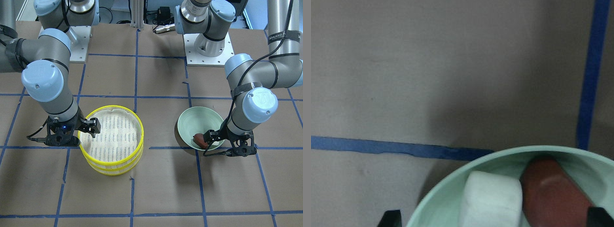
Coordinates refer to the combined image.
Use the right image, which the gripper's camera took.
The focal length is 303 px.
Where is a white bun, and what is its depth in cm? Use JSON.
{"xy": [489, 215], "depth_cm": 18.1}
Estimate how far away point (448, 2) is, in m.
0.197
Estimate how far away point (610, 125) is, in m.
0.213
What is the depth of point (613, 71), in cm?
20.4
